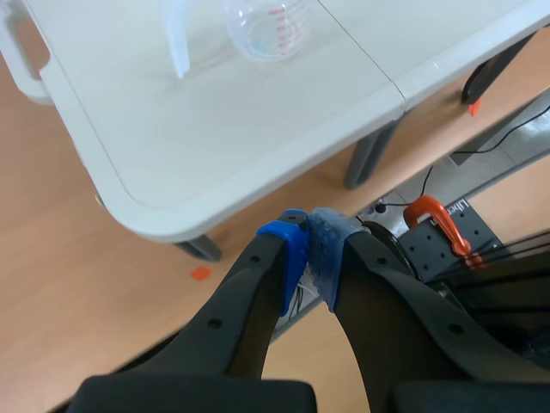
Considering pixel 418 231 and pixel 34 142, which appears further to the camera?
pixel 34 142

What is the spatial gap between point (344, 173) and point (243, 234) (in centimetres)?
17.8

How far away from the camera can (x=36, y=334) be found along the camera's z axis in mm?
466

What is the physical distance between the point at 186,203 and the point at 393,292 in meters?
0.23

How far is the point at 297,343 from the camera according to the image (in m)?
0.44

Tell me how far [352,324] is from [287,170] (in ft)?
0.64

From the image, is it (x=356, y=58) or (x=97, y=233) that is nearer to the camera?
(x=356, y=58)

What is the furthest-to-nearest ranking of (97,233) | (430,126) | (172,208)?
(430,126) > (97,233) > (172,208)

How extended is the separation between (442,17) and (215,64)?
0.734 ft

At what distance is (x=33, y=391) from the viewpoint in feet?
1.46

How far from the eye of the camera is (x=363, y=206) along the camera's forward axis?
50.5cm

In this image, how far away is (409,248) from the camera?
463 millimetres

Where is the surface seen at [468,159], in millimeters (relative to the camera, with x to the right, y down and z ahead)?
(723, -202, 1271)

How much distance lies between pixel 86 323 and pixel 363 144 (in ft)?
1.44

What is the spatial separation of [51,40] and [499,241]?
58.5 centimetres

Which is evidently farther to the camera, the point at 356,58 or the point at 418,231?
the point at 418,231

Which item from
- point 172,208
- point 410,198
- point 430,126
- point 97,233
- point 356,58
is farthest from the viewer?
point 410,198

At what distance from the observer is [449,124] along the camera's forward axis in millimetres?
540

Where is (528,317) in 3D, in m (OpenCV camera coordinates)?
(0.221, 0.092, 0.294)

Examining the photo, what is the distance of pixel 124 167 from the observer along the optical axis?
0.940 feet

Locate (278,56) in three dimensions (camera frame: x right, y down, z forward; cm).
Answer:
(0.1, -14.6, 31.4)

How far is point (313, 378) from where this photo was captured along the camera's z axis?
426 mm

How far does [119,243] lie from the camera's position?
49.8cm
